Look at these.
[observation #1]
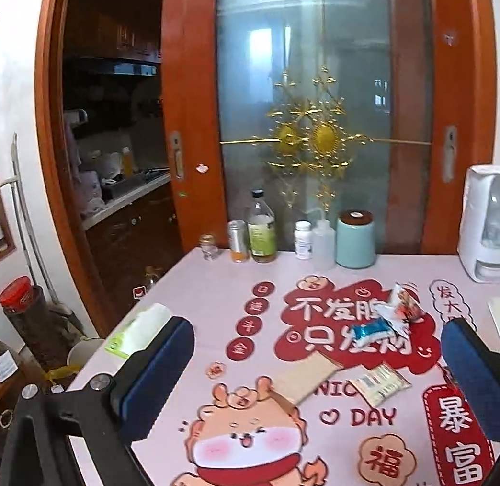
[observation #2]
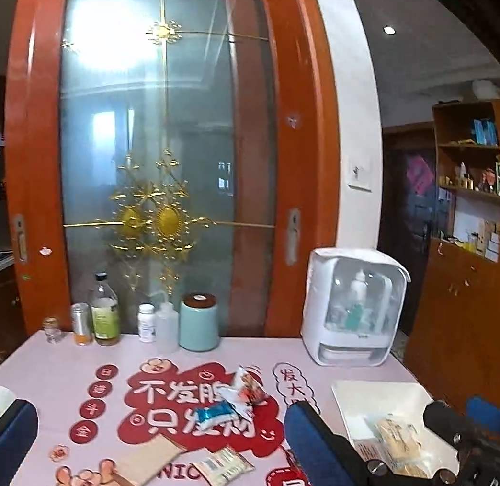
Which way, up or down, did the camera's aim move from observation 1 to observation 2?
Up.
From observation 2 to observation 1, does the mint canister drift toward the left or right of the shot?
Right.
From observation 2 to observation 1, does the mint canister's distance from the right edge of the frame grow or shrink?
Shrink.
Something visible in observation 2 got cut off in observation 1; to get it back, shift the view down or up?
Up.
